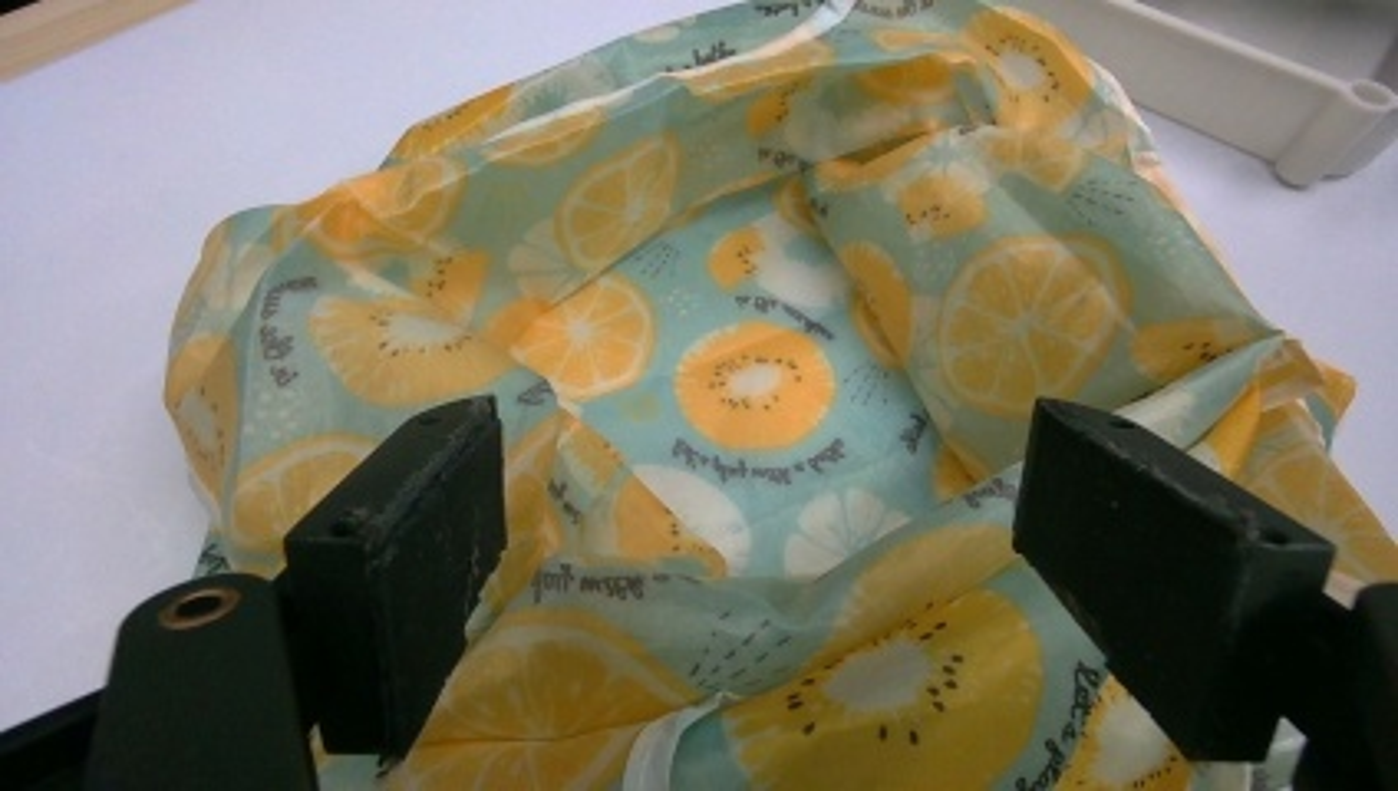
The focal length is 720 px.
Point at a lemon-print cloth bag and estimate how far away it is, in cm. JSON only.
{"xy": [802, 232], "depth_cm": 24.8}
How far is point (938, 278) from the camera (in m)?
0.200
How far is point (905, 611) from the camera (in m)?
0.116
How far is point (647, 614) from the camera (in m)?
0.115
